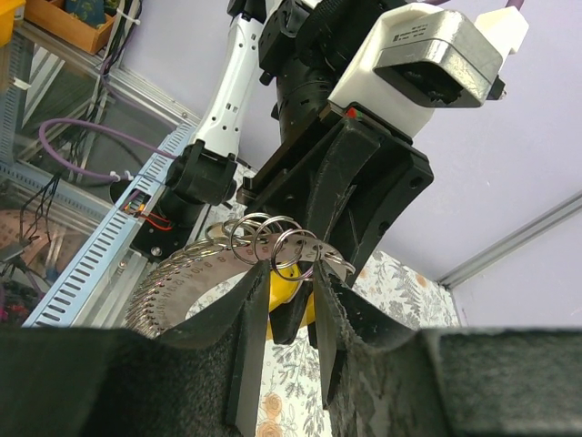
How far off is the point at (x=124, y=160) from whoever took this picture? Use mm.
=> ~630 millimetres
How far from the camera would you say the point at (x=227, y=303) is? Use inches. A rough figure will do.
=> ~4 inches
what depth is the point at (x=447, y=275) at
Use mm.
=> ~1046 millimetres
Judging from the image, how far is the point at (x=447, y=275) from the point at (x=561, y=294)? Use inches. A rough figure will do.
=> ~12 inches
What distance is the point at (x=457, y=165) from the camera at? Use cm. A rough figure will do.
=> ~81 centimetres
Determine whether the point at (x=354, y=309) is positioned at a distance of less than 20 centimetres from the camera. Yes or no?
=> yes
